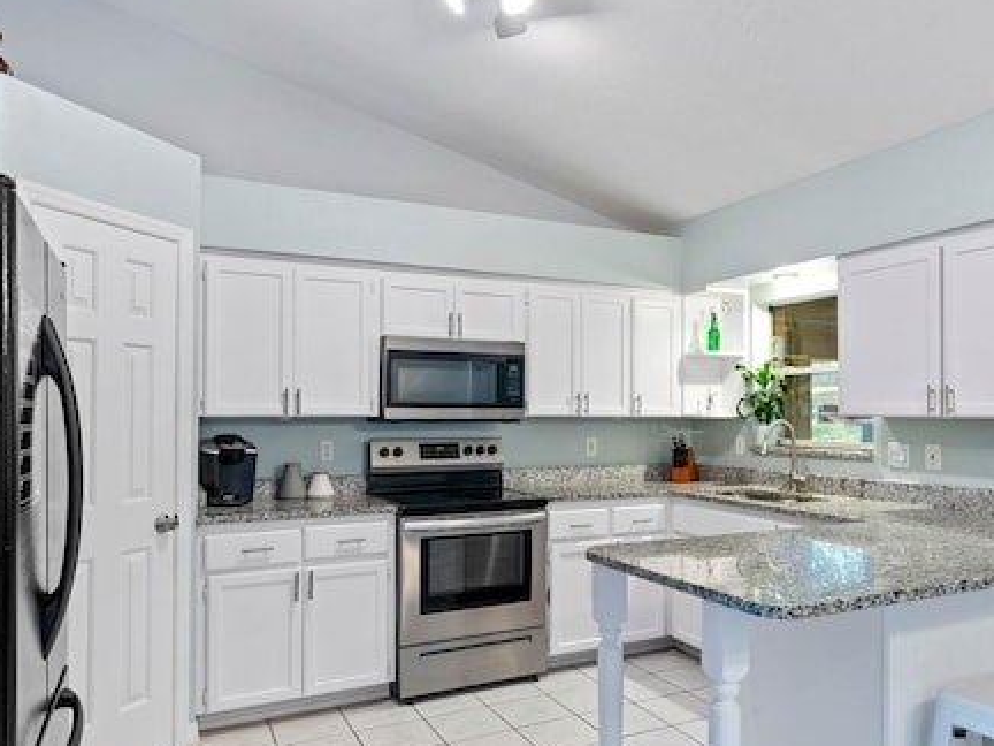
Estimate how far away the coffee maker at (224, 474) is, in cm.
340.6
